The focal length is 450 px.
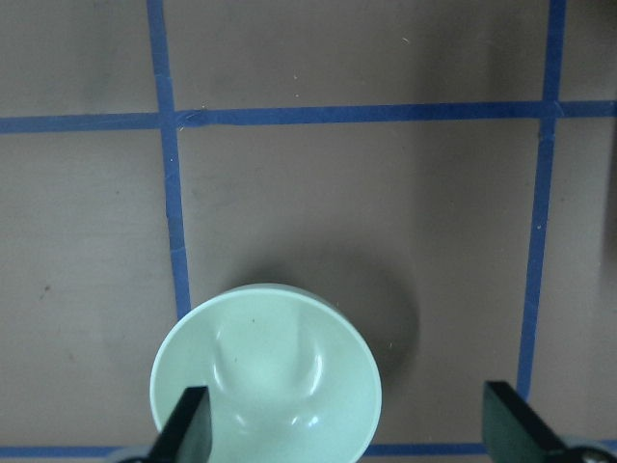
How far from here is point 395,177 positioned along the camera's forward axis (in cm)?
28.6

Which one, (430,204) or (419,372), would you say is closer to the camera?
(430,204)

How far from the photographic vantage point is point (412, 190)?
28.7 centimetres

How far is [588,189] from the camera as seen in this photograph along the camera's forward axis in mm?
285

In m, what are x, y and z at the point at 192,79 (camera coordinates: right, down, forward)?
(-0.075, -0.092, 0.274)

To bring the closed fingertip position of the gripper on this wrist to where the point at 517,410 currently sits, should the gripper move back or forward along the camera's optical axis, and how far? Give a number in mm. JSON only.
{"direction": "back", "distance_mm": 36}

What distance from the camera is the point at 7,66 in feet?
0.90

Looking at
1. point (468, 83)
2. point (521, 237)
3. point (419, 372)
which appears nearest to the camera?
point (468, 83)

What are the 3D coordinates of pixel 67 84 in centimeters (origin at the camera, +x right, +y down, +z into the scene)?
(-15.3, -8.9, 27.5)

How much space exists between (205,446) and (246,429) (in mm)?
180

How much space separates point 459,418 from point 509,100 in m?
0.22

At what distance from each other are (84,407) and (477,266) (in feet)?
0.98

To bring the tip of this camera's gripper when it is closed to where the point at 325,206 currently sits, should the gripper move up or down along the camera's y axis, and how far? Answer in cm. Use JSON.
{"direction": "up", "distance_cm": 7.4}

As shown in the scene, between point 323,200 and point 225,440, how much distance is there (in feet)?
0.56

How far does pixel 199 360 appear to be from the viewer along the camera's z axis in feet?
0.96

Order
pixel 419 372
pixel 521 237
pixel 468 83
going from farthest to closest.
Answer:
1. pixel 419 372
2. pixel 521 237
3. pixel 468 83

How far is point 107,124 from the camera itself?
0.920 ft

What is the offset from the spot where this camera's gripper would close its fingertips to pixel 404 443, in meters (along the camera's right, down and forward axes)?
(0.056, 0.099, 0.169)

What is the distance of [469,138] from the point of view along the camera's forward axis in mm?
279

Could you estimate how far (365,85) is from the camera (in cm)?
27.3

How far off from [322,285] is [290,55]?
0.489ft

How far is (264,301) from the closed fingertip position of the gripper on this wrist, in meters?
0.15

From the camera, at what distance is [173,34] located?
26.8 cm

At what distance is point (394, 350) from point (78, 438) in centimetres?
24.5

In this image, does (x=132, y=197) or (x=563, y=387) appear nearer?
(x=132, y=197)

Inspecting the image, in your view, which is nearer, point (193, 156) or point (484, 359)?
point (193, 156)

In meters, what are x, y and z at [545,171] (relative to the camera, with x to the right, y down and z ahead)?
(0.147, -0.036, 0.283)
